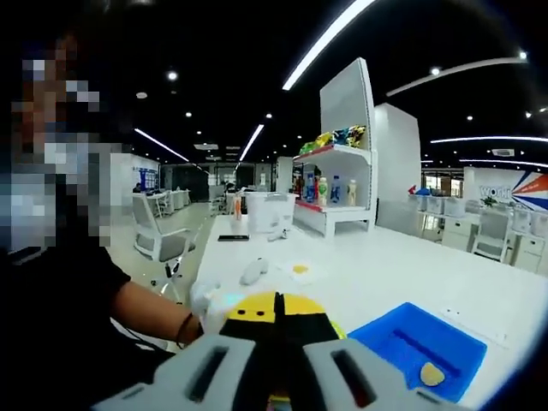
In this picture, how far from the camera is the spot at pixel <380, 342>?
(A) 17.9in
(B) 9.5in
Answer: (B)
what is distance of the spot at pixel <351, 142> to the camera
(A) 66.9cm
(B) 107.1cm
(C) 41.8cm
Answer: (B)
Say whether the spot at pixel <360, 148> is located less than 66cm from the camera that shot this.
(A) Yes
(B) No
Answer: (B)
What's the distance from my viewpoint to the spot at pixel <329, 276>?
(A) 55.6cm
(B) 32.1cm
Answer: (A)
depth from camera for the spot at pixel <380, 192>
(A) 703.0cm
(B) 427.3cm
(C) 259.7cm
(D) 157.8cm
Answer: (C)
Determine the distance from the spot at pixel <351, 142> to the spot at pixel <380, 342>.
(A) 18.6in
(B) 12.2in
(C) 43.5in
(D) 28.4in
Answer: (C)
